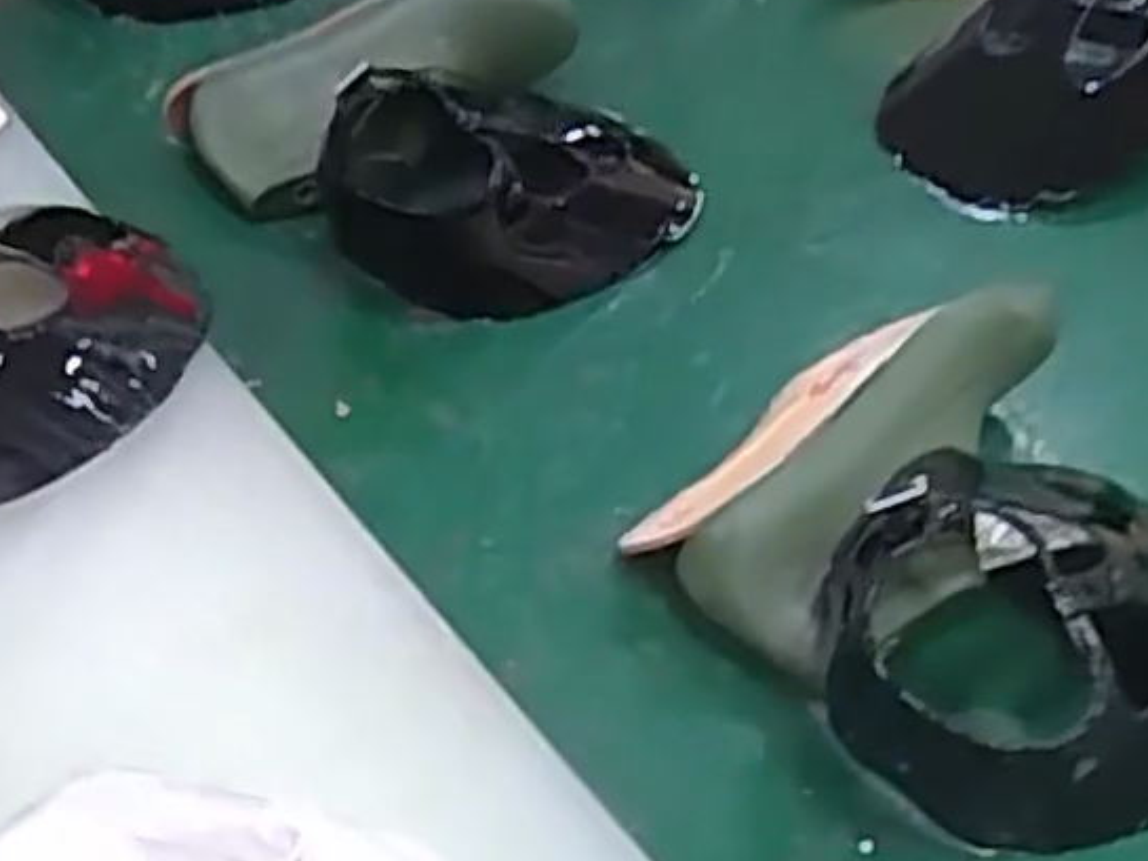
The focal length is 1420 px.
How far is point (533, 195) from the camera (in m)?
0.70
